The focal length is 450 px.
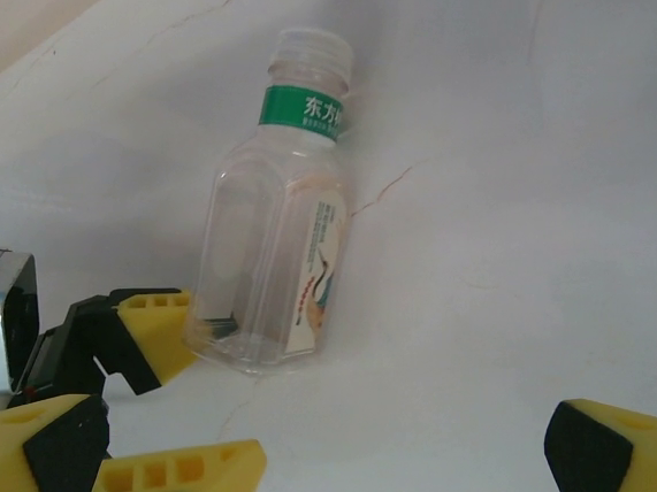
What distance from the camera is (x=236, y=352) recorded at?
0.706ft

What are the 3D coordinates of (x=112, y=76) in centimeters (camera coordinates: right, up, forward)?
(-16.9, 13.3, 35.1)

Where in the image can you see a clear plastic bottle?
[282, 246]

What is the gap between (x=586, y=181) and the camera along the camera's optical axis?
0.627ft

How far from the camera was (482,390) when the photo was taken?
203 mm

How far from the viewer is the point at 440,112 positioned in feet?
0.735

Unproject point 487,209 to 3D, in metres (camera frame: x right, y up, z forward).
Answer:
(0.073, 0.017, 0.209)

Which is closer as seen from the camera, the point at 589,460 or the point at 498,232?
the point at 589,460

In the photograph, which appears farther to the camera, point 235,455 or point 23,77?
point 23,77

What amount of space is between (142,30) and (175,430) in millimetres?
290

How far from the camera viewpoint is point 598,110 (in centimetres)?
19.1

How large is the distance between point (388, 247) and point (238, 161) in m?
0.086

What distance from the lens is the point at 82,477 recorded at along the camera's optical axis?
3.33 inches

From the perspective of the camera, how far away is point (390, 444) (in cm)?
22.0

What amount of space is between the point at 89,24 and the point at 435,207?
336mm

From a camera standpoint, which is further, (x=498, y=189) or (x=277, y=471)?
(x=277, y=471)

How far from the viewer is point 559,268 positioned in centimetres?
19.3

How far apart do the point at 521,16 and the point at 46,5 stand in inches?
14.63
